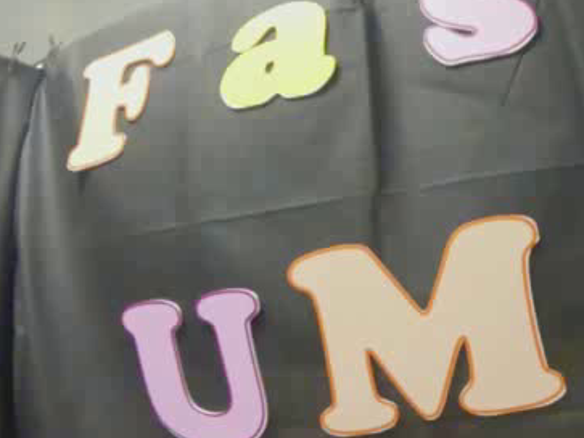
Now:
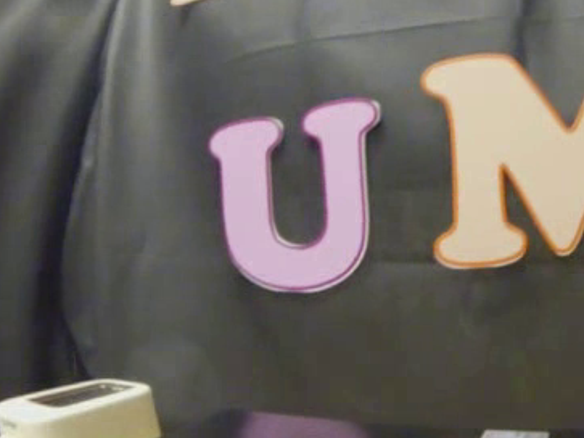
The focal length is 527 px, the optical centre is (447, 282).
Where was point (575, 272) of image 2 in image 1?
[446, 429]
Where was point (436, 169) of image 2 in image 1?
[313, 353]
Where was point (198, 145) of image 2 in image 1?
[113, 319]
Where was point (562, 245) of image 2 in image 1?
[429, 411]
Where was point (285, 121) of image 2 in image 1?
[182, 306]
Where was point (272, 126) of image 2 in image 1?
[172, 309]
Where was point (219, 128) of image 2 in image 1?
[128, 306]
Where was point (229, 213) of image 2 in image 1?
[150, 384]
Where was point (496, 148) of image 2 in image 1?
[360, 336]
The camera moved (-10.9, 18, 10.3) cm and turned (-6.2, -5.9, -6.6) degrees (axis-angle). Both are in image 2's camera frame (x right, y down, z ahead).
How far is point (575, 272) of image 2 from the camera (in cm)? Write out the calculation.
Match in image 1: (446, 429)
Lens distortion: too large to triangulate
Depth ≈ 63.4 cm
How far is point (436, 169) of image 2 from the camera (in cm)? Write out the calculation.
Match in image 1: (313, 353)
Lens distortion: too large to triangulate
Depth ≈ 66.7 cm
